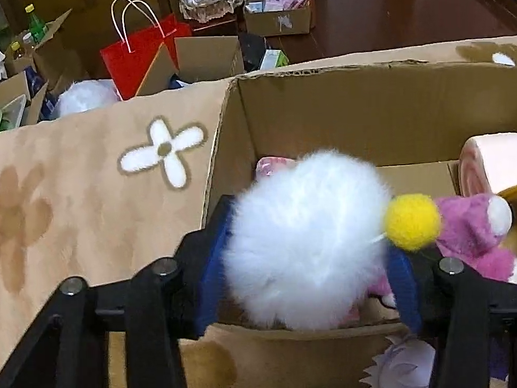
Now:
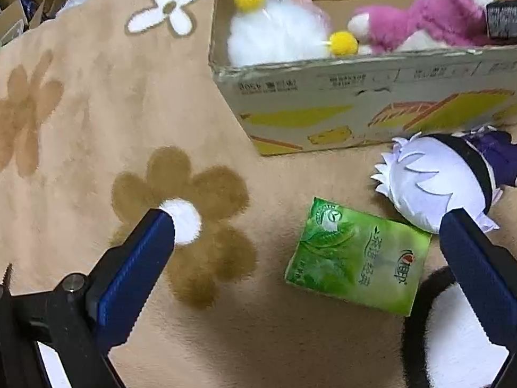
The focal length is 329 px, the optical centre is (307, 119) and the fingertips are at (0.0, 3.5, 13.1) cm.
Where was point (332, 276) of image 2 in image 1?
out of view
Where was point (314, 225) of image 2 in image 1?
out of view
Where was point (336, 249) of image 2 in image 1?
out of view
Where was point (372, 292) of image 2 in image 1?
out of view
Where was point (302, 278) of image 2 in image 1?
out of view
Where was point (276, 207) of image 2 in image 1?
out of view
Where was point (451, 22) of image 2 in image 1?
[463, 247]
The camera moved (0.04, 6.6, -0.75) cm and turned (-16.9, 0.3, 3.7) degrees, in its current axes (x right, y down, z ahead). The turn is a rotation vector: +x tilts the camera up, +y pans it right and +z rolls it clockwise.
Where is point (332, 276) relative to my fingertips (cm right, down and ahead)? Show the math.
Match in image 1: out of view, so can't triangulate
Depth ~ 16.3 cm
Right of the camera ~ 1.4 cm
Down from the camera ~ 8.5 cm
Offset = (right, down, depth) - fingertips = (1.4, 8.5, 16.3) - (0.0, 3.5, 13.1) = (1.4, 5.0, 3.2) cm
Would the fingertips close on that exact spot? no
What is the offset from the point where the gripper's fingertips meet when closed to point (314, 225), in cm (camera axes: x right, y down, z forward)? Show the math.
Match in image 1: out of view, so can't triangulate
Depth ~ 17.9 cm
Right of the camera ~ 0.4 cm
Down from the camera ~ 6.0 cm
Offset = (right, down, depth) - fingertips = (0.4, 6.0, 17.9) - (0.0, 3.5, 13.1) = (0.4, 2.5, 4.8) cm
Would the fingertips close on that exact spot? no
